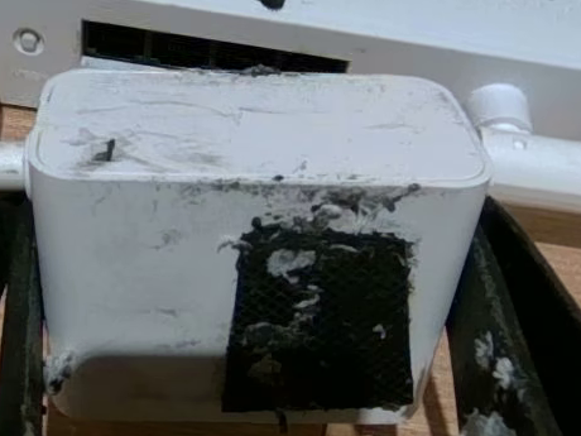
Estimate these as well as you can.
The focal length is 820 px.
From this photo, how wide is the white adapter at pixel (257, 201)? about 5.5 cm
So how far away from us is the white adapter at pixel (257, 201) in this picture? about 10.1 cm
